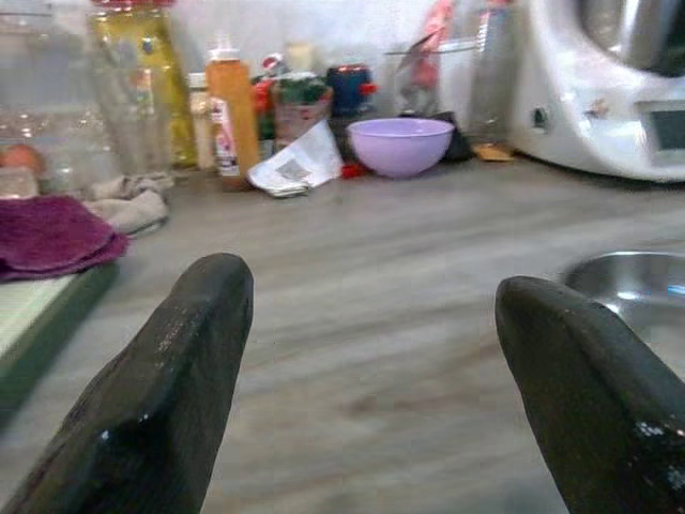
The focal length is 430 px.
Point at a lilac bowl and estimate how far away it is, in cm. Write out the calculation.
Pixel: (414, 154)
Opposite edges: (353, 147), (446, 147)
Span in pixels = 446 - 353 = 93 px
Real span ≈ 12.2 cm
Distance = focal length × real span / span in pixels = 430 × 12.2 / 93 = 56.4 cm
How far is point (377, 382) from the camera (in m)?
0.235
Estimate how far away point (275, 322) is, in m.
0.289
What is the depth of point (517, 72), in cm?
63.7
